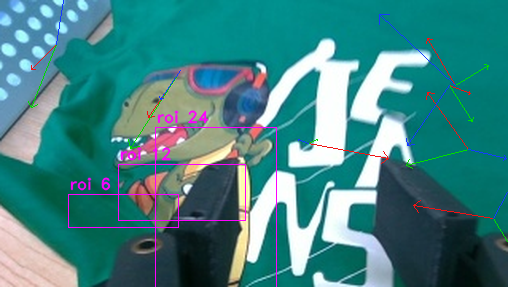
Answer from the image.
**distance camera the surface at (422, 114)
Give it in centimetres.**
about 14.7 cm

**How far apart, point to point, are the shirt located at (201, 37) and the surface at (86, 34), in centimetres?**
about 13.6 cm

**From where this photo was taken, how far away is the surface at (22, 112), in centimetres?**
about 29.0 cm

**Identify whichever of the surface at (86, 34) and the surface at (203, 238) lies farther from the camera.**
the surface at (86, 34)

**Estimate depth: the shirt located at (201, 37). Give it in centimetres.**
about 25.1 cm

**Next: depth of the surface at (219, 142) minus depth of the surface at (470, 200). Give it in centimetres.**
about 6.6 cm

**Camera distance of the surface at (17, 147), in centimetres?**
about 26.5 cm

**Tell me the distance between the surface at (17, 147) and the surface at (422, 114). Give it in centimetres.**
about 27.4 cm

